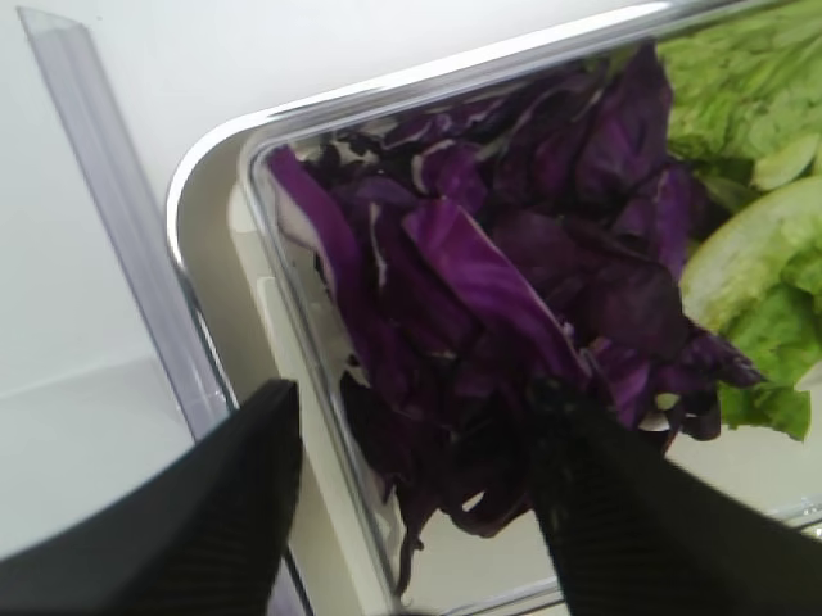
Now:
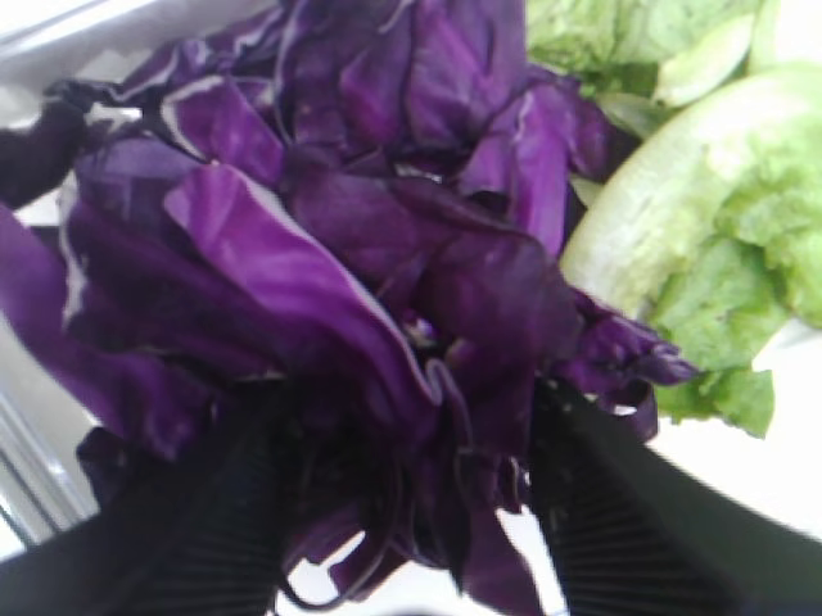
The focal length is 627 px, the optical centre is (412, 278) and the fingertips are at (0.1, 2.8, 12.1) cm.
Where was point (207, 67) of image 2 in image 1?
[447, 133]
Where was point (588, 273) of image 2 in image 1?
[687, 303]
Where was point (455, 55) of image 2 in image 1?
[616, 141]
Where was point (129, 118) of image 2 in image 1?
[372, 161]
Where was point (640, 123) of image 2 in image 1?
[730, 200]
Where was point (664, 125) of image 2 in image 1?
[753, 202]
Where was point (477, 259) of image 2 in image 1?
[622, 280]
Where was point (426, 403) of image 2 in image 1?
[581, 375]
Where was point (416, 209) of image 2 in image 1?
[581, 242]
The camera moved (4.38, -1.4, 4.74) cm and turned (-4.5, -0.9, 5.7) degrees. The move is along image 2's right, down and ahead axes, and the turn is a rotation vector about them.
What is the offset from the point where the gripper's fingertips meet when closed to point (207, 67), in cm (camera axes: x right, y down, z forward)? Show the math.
Match in image 1: (447, 133)
Lens distortion: small
Without the rotation = (447, 133) rotated by (4.5, 0.9, -5.7) degrees = (440, 77)
Disparity in x = 440 − 207 = 233 px
Pixels from centre = 440 − 412 = 28 px
Depth = (focal length × move right − pixels from centre × move ahead) / disparity = (627 × 4.38 − 28 × 4.74) / 233 = (2746.26 − 132.72) / 233 = 2613.54 / 233 = 11.2 cm
Right of the camera = (x − centre x) × depth / focal length = (207 − 412) × 11.2 / 627 = -3.7 cm
Down from the camera = (y − centre y) × depth / focal length = (67 − 278) × 11.2 / 627 = -3.8 cm
Offset = (right, down, depth) − fingertips = (-3.7, -3.8, 11.2) − (0.1, 2.8, 12.1) = (-3.8, -6.6, -0.9) cm
Between the fingers? no
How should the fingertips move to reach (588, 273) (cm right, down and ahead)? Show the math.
Match in image 1: (687, 303)
Lens distortion: small
Without the rotation = (687, 303) rotated by (4.5, 0.9, -5.7) degrees = (698, 226)
Disparity in x = 698 − 588 = 110 px
Pixels from centre = 698 − 412 = 286 px
Depth = (focal length × move right − pixels from centre × move ahead) / disparity = (627 × 4.38 − 286 × 4.74) / 110 = (2746.26 − 1355.64) / 110 = 1390.62 / 110 = 12.6 cm
Right of the camera = (x − centre x) × depth / focal length = (588 − 412) × 12.6 / 627 = 3.5 cm
Down from the camera = (y − centre y) × depth / focal length = (273 − 278) × 12.6 / 627 = -0.1 cm
Offset = (right, down, depth) − fingertips = (3.5, -0.1, 12.6) − (0.1, 2.8, 12.1) = (3.4, -2.9, 0.5) cm
Between the fingers? no
